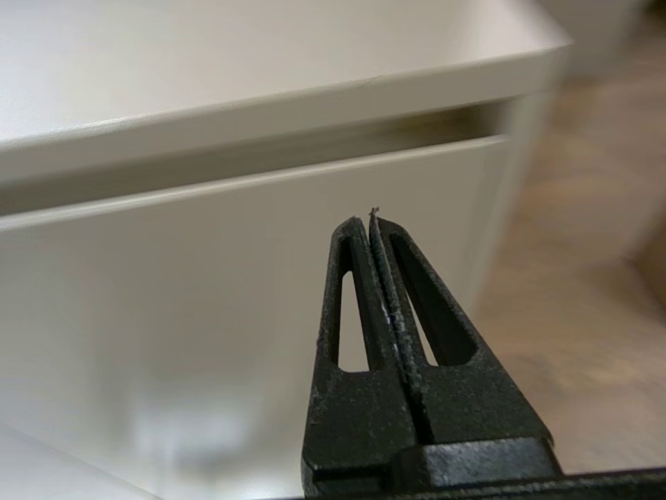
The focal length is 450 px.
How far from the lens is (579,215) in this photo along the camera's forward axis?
1.228 m

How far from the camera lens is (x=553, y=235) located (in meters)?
1.184

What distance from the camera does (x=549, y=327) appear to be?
103.2cm

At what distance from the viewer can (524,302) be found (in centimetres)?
106.8

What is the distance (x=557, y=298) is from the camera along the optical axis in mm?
1080

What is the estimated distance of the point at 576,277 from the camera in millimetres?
1109

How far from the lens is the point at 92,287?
9.60 inches

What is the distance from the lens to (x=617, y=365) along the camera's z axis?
3.163 ft

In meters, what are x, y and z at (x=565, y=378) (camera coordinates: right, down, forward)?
(0.483, 0.270, 0.954)

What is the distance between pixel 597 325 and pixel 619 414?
0.645 ft

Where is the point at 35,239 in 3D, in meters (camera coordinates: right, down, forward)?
(-0.150, -0.005, 0.216)

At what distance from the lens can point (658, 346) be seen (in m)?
0.980

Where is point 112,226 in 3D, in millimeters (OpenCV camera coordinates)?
(-112, -12, 221)
